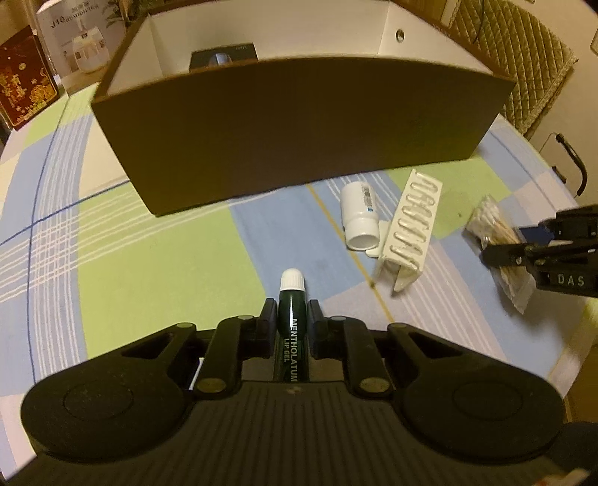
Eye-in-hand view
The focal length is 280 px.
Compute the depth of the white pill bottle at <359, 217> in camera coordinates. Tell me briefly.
I'd estimate 0.192 m.

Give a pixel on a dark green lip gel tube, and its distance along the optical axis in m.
<290, 322>, 0.137 m

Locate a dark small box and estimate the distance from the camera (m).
<223, 58>, 0.261 m

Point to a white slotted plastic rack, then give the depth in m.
<411, 228>, 0.167 m

